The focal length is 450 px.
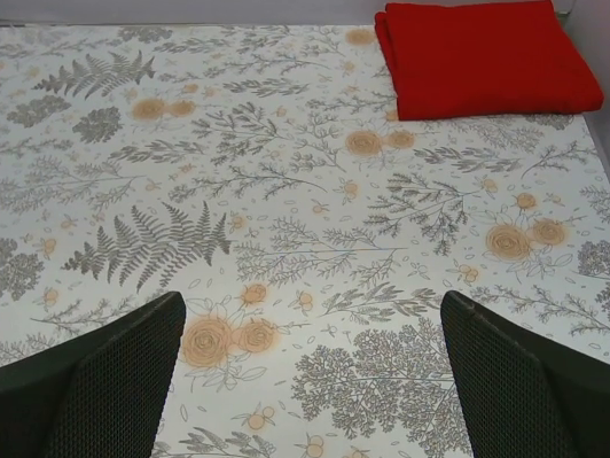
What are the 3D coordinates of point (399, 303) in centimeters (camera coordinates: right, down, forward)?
(8.0, 6.3, 37.6)

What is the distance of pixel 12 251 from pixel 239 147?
0.802 ft

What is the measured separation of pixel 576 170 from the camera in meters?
0.448

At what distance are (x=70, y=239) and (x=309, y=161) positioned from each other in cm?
24.8

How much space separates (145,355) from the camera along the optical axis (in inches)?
4.52

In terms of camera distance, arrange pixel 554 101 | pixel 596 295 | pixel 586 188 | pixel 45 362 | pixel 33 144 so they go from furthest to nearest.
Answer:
pixel 33 144 → pixel 554 101 → pixel 586 188 → pixel 596 295 → pixel 45 362

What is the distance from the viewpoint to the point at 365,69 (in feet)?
1.856

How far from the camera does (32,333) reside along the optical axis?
1.247 feet

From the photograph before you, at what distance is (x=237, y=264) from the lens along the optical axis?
1.340 feet

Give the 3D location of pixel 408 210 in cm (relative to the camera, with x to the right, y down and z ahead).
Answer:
(10.0, -1.7, 43.2)

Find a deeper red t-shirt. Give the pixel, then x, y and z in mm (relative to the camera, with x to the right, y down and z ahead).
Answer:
(482,55), at (209, -204, 529)

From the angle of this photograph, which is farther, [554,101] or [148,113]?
[148,113]

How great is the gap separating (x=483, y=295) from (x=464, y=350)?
0.272 m

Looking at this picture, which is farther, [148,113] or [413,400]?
[148,113]

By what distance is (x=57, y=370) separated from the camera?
0.082 meters

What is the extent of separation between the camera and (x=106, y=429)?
0.309 feet

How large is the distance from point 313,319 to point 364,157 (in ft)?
0.626

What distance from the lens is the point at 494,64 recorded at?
0.518m
